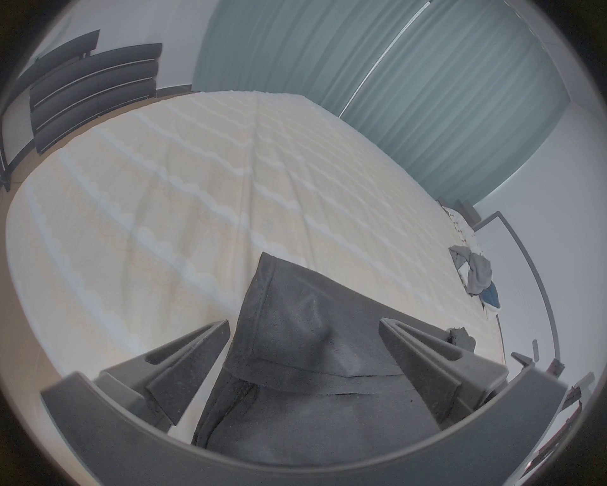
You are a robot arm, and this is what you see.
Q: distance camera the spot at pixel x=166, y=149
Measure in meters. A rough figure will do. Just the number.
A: 0.18
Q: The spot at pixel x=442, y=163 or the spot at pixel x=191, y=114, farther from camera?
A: spot at pixel x=442, y=163
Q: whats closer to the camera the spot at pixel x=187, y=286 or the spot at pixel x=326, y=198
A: spot at pixel x=187, y=286
